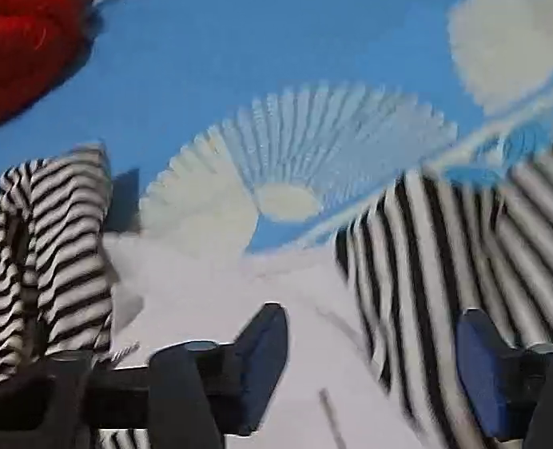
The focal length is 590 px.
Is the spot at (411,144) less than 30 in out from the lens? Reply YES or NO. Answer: YES
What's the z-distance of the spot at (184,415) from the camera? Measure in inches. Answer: The depth is 3.1 in.
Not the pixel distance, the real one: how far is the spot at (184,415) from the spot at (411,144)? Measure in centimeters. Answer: Best guess: 33.2 cm.
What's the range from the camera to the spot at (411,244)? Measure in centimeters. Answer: It's roughly 30.0 cm from the lens.
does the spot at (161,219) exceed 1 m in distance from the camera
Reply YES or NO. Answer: NO
